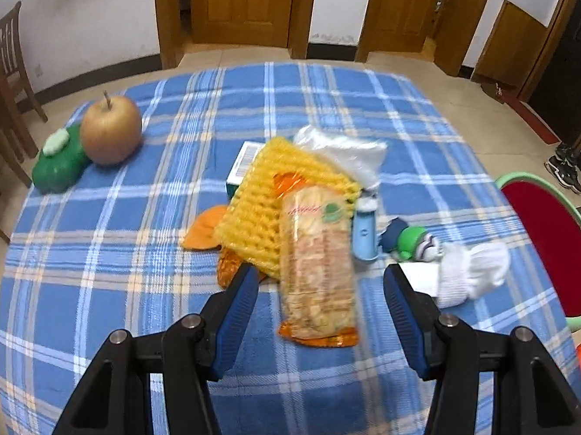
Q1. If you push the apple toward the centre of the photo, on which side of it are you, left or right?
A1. Left

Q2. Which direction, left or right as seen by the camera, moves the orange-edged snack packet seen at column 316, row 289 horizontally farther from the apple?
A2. Right

